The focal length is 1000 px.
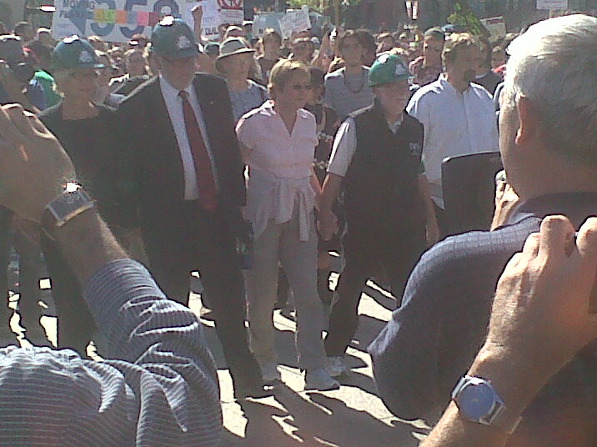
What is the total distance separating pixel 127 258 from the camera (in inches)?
66.2

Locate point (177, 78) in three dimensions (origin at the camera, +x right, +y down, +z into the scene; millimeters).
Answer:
(-616, -735, 5078)

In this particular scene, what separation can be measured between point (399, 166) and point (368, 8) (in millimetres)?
45491

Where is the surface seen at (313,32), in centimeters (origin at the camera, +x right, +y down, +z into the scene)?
(35, -464, 2425)

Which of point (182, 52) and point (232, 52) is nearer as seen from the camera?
point (182, 52)

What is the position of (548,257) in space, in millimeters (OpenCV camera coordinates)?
(352, 48, 1408)

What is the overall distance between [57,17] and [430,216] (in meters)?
7.26

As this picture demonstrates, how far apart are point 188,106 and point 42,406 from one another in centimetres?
375

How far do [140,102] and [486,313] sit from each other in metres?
3.51

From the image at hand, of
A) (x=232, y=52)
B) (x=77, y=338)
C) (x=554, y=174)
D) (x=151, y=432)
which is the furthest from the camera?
(x=232, y=52)

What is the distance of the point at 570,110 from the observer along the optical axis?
1.77 m

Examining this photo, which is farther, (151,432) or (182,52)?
(182,52)

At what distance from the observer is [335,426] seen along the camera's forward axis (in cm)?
522

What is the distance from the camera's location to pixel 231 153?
516 cm

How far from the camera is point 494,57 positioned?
1132cm

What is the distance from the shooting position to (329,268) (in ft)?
26.2

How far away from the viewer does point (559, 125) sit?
1.78 metres

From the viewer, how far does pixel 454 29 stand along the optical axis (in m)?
18.8

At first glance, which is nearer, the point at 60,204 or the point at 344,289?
the point at 60,204

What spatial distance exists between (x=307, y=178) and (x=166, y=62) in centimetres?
112

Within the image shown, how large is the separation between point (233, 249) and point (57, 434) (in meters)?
3.78

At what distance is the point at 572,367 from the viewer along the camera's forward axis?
162 centimetres

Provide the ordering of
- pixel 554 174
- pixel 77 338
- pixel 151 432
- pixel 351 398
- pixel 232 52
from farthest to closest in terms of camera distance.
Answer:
pixel 232 52 → pixel 351 398 → pixel 77 338 → pixel 554 174 → pixel 151 432
